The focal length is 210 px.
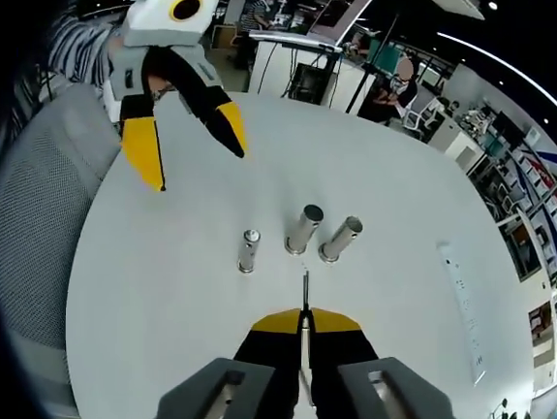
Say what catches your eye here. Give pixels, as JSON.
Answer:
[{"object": "cotter pin", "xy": [303, 288]}]

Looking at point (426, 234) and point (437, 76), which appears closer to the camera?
point (426, 234)

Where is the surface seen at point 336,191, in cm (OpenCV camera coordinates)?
(9.1, -2.9, 31.4)

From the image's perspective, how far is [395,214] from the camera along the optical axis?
31.8cm

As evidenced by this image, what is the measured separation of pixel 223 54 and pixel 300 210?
4.785 m

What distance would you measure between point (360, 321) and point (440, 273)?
0.651 feet

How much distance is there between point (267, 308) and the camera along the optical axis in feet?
0.612

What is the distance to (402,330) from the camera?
0.191m

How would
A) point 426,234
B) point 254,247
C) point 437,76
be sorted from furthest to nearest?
point 437,76 > point 426,234 > point 254,247

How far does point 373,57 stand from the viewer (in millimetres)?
1229

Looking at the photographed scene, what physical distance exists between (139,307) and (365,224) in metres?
0.311

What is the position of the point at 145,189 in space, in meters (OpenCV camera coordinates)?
(-0.182, -0.029, 0.237)

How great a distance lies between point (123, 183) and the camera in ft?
0.765

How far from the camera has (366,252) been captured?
0.254 metres

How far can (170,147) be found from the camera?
0.296 meters

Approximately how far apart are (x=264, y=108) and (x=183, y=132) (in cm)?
20.5

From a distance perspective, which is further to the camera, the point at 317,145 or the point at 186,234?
the point at 317,145

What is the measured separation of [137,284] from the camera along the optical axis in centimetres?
16.5
